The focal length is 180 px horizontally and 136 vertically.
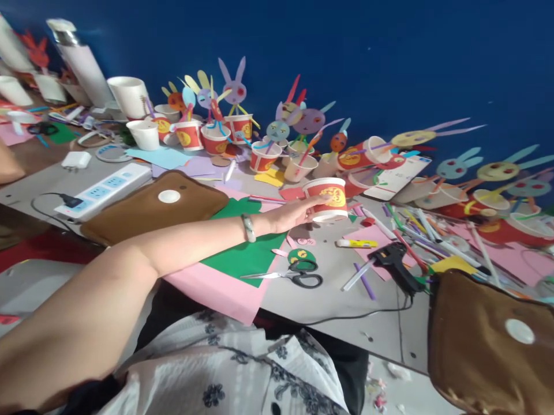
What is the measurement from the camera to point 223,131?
0.44m

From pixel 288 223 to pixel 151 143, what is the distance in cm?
42.9

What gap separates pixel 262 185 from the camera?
0.47 m

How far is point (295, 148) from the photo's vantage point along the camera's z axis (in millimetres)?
495

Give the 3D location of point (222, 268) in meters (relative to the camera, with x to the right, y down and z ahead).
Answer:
(-0.095, 0.140, 0.306)

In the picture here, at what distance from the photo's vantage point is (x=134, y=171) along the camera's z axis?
347 millimetres

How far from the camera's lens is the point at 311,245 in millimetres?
392

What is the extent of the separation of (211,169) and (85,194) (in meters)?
0.27

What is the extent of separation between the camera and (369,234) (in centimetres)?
45.7

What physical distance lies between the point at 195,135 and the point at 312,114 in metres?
0.28

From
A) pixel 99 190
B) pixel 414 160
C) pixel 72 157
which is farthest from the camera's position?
pixel 414 160

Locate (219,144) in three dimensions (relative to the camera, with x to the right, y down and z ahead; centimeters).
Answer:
(-14.9, -21.6, 45.5)

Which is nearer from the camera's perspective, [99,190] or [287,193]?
[99,190]

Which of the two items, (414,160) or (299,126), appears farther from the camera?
(414,160)

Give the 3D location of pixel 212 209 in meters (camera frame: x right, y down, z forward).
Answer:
(-0.134, 0.004, 0.363)

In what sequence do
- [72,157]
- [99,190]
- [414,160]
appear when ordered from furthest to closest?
[414,160] → [72,157] → [99,190]

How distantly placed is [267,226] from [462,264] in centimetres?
41.9

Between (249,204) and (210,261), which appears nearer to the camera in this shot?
(210,261)

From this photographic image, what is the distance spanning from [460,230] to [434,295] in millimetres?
262

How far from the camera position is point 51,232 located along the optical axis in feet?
1.53

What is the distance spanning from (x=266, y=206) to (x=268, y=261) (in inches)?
6.20

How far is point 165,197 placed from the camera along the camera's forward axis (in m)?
0.31

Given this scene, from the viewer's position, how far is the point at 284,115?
1.341ft
